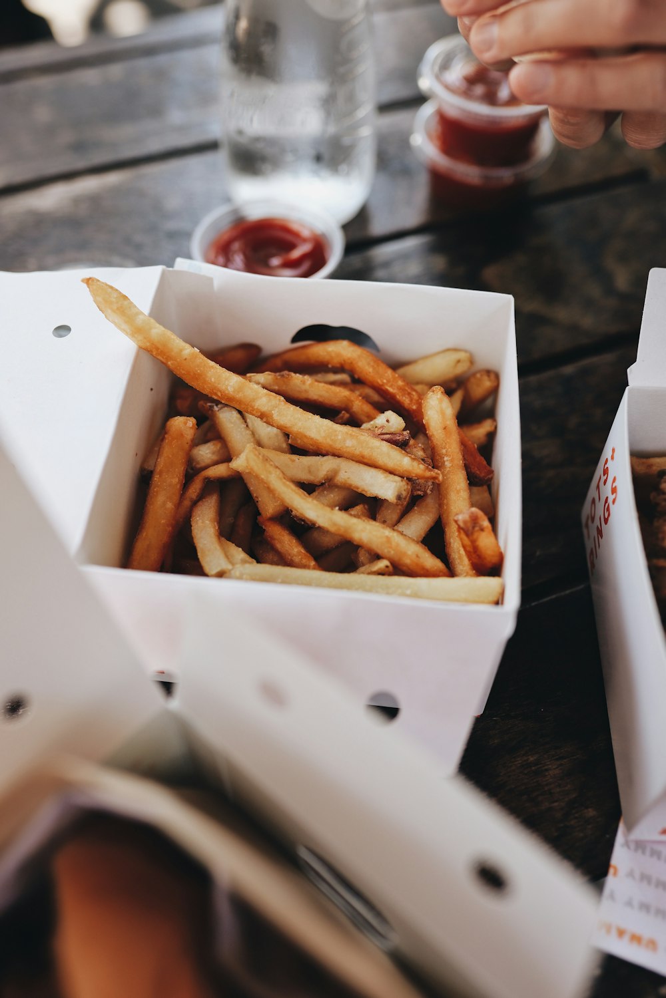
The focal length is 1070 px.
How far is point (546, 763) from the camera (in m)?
0.338
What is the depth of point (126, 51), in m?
0.561
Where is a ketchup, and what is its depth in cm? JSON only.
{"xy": [270, 249], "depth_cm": 44.7}
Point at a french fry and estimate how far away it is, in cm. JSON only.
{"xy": [249, 391], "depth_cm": 34.1}
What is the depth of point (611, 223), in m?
0.500
